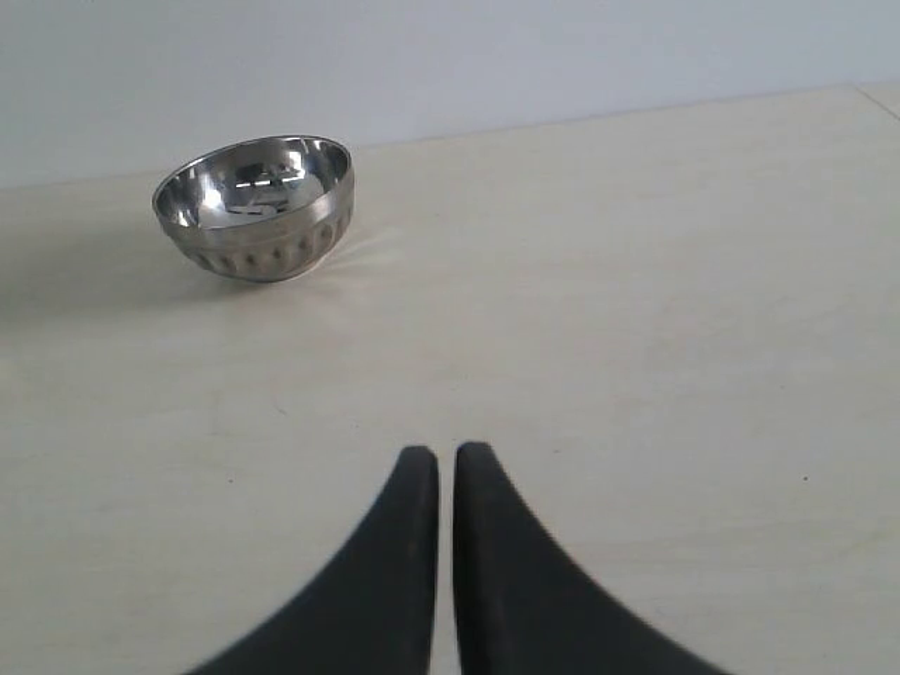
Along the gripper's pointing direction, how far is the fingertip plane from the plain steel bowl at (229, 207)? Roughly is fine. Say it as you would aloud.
forty centimetres
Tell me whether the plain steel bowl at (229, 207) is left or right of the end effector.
left
